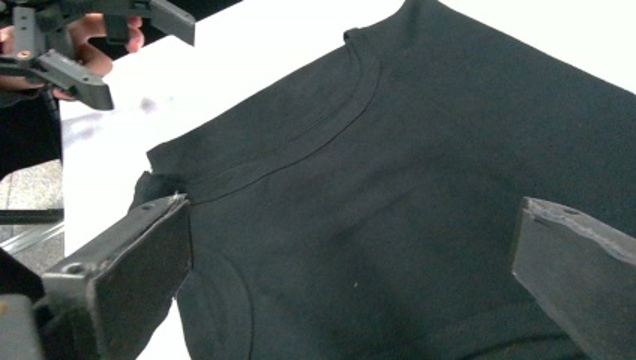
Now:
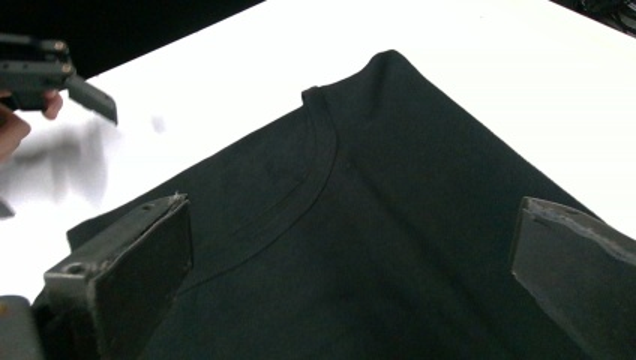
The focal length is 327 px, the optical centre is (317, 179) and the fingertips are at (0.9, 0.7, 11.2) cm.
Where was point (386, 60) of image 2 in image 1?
[417, 1]
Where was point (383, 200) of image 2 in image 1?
[427, 101]
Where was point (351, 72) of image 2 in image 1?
[387, 16]
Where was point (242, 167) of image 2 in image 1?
[295, 93]
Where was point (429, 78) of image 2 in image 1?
[458, 12]
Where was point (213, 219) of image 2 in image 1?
[275, 131]
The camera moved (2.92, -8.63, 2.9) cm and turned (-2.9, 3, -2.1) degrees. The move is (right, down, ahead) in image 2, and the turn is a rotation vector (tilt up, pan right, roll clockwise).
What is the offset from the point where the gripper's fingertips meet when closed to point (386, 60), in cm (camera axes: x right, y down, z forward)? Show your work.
In image 1: (417, 1)
Lens distortion: small
With the camera's turn undone = (417, 1) rotated by (2.9, -3, 2.1) degrees = (408, -15)
Disparity in y = -15 - 60 = -75 px
Pixels from centre = -15 - 179 = -194 px
Depth = (focal length * move down - pixels from centre * move ahead) / disparity = (327 * (-8.63) - (-194) * 2.9) / (-75) = (-2822.01 - (-562.6)) / (-75) = -2259.41 / (-75) = 30.1 cm
Right of the camera ~ 6.3 cm
Down from the camera ~ -11.1 cm
Offset = (right, down, depth) - fingertips = (6.3, -11.1, 30.1) - (0.9, 0.7, 11.2) = (5.4, -11.8, 18.9) cm
Would closing now pinch that exact spot? no
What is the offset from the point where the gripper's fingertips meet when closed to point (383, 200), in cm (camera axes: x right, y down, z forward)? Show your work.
In image 1: (427, 101)
Lens distortion: small
With the camera's turn undone = (427, 101) rotated by (2.9, -3, 2.1) degrees = (413, 88)
Disparity in y = 88 - 200 = -112 px
Pixels from centre = 88 - 179 = -91 px
Depth = (focal length * move down - pixels from centre * move ahead) / disparity = (327 * (-8.63) - (-91) * 2.9) / (-112) = (-2822.01 - (-263.9)) / (-112) = -2558.11 / (-112) = 22.8 cm
Right of the camera = (x - centre x) * depth / focal length = (383 - 317) * 22.8 / 327 = 4.6 cm
Down from the camera = (y - centre y) * depth / focal length = (200 - 179) * 22.8 / 327 = 1.5 cm
Offset = (right, down, depth) - fingertips = (4.6, 1.5, 22.8) - (0.9, 0.7, 11.2) = (3.7, 0.8, 11.6) cm
Would closing now pinch that exact spot? no
